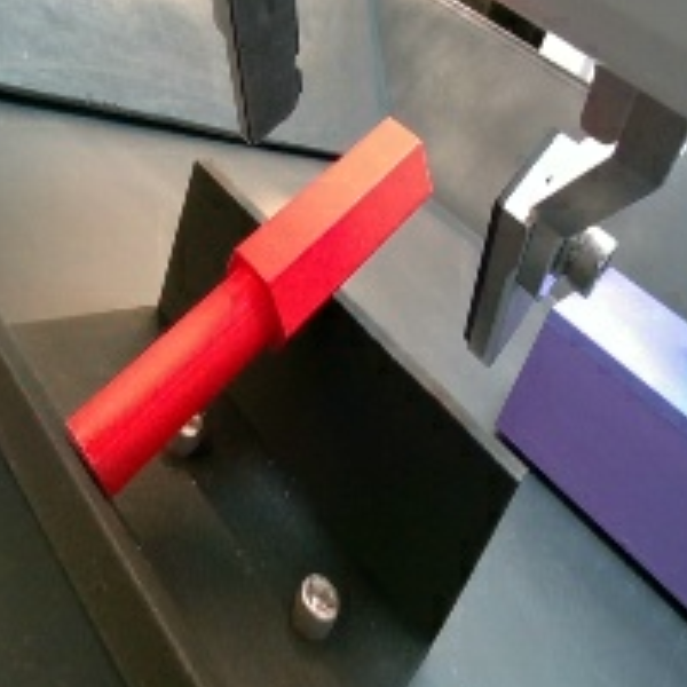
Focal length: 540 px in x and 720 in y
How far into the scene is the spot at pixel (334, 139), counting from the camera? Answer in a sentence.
The image puts the spot at pixel (334, 139) at a depth of 49.0 centimeters.

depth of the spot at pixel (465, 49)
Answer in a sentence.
The spot at pixel (465, 49) is at a depth of 55.6 centimeters.

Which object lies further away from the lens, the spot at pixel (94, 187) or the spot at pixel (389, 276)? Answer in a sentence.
Measured from the camera, the farther of the spot at pixel (94, 187) and the spot at pixel (389, 276) is the spot at pixel (389, 276).

